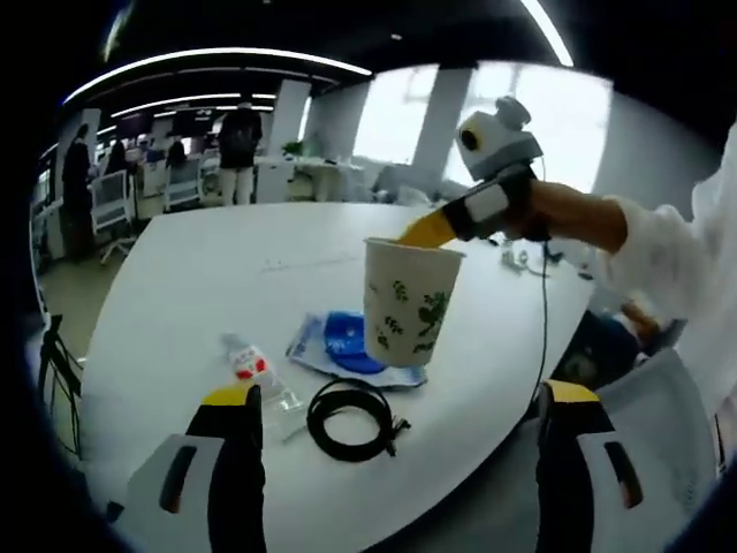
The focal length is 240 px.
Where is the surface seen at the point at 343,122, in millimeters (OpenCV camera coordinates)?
(-1032, -3388, 4261)

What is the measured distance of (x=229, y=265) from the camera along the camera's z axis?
0.513m

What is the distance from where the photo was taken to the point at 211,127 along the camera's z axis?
78.94 inches

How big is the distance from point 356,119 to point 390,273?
508.2 cm

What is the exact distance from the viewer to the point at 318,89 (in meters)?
4.419

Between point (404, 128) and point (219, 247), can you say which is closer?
point (219, 247)

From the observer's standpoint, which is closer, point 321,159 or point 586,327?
point 586,327

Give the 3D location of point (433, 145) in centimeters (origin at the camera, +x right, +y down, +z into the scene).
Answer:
(54.8, -185.7, 288.7)

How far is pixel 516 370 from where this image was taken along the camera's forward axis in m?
0.435

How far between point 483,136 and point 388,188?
9.064 feet

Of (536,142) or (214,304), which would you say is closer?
(536,142)

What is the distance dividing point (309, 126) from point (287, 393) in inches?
266.97

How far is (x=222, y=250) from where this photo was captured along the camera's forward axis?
563mm

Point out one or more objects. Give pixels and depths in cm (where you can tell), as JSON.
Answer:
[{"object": "white bench", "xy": [172, 298]}, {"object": "leaf-printed white paper cup", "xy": [409, 301], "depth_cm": 14.6}]

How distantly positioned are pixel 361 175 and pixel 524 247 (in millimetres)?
2697

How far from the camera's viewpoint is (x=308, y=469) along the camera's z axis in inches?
8.23

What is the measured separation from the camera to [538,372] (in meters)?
0.436

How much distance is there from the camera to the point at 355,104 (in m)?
3.935
